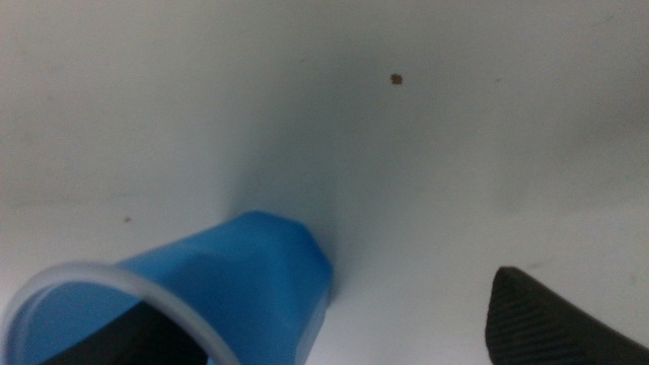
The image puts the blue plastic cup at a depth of 129 millimetres.
